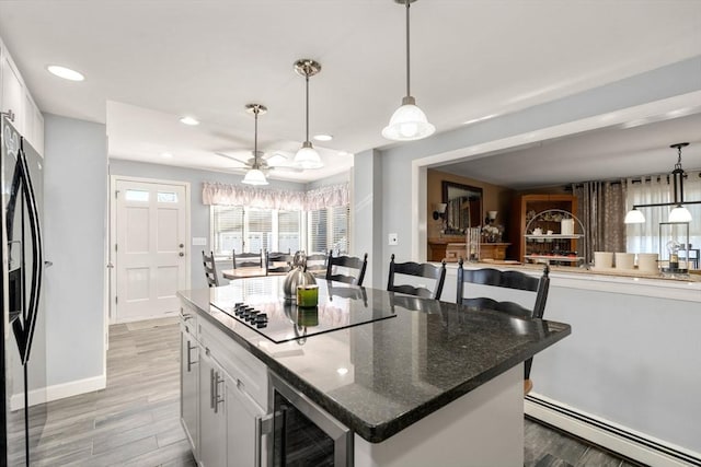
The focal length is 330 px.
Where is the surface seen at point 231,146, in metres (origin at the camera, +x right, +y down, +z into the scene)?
(-1.49, -1.10, 4.09)

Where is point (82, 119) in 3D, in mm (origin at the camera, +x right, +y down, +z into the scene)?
(-2160, -919, 2629)

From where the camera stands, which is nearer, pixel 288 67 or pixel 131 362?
pixel 288 67

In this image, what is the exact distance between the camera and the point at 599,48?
1.69m

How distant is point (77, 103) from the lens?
234 centimetres

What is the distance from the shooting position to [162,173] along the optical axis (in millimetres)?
4992

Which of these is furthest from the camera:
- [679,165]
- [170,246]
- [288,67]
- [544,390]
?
[170,246]

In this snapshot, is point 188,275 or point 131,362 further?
point 188,275

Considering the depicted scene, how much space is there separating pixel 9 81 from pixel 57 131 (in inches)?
38.1

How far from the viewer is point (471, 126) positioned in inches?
110

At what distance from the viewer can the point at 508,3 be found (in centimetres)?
139

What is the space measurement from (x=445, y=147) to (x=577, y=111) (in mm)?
1061

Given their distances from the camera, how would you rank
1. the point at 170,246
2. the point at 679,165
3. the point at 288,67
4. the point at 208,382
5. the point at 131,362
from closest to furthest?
the point at 208,382
the point at 288,67
the point at 131,362
the point at 679,165
the point at 170,246

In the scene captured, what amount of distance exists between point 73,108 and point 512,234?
22.2 feet

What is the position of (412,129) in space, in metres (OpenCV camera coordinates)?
(0.30, -0.50, 1.56)

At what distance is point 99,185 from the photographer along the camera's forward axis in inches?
106

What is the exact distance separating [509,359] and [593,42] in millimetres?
1689

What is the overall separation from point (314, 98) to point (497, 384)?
2098mm

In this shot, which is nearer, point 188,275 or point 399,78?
point 399,78

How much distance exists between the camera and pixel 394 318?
1.35 metres

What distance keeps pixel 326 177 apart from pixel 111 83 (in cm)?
416

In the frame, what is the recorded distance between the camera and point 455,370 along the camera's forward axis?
826mm

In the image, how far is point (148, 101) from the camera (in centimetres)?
234
